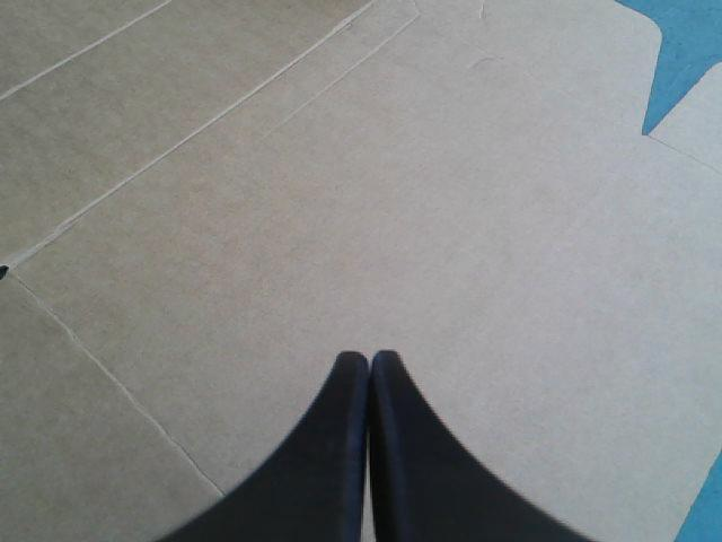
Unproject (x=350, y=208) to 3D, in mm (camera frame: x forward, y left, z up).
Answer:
(282, 5, 19)

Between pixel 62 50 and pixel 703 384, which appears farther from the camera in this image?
pixel 62 50

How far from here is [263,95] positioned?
31.9 cm

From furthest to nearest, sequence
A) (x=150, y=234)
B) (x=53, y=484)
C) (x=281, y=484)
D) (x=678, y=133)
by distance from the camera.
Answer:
(x=678, y=133) → (x=150, y=234) → (x=53, y=484) → (x=281, y=484)

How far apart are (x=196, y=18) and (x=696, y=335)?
32.6 cm

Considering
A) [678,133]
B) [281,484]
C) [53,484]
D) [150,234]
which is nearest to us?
[281,484]

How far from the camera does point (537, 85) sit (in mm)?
332

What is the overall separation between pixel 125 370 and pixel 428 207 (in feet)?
0.52

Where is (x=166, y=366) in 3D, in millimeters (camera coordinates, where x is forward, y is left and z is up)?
(237, 82, -51)

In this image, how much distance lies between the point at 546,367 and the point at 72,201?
0.24 m

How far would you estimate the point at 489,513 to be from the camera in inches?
2.54

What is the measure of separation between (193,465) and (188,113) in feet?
0.61

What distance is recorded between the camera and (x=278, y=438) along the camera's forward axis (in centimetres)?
22.4

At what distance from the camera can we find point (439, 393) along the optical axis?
0.773 feet

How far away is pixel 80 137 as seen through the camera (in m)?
0.30

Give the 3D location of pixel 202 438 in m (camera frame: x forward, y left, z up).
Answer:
(0.223, 0.062, -0.077)

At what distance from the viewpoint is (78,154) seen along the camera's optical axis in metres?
0.29

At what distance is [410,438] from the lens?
8.4 cm

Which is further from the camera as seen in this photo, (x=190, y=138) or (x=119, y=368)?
(x=190, y=138)

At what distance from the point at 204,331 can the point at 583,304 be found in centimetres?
17.3

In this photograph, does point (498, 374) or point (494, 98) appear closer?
point (498, 374)

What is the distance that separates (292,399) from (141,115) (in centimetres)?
18.0

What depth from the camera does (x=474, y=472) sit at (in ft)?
0.25
